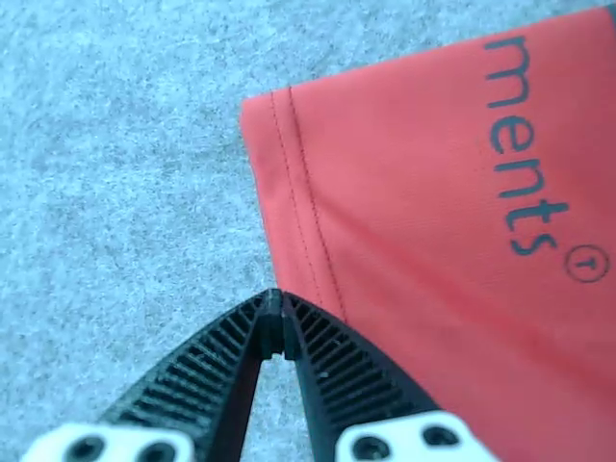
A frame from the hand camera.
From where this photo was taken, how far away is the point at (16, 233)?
about 7.4 inches
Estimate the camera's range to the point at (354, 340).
about 4.0 inches
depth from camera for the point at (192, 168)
about 6.7 inches
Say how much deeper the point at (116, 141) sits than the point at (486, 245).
about 1.7 inches
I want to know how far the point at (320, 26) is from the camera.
about 6.2 inches
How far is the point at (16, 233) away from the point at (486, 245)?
about 7.3 inches
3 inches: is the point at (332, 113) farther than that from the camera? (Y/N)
Y
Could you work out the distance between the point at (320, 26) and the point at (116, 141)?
about 3.6 inches
